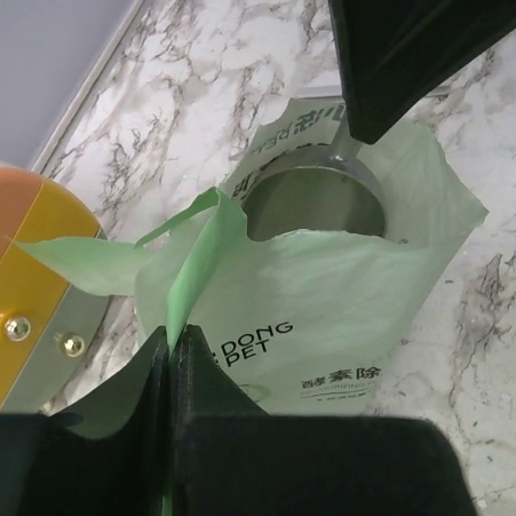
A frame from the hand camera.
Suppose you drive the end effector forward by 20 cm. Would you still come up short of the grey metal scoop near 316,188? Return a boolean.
false
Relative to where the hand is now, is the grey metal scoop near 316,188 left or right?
Looks like right.
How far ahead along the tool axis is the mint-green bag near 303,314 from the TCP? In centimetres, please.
Approx. 2.6 cm.
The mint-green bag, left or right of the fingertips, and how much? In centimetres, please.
Roughly 5.1 cm to the right.
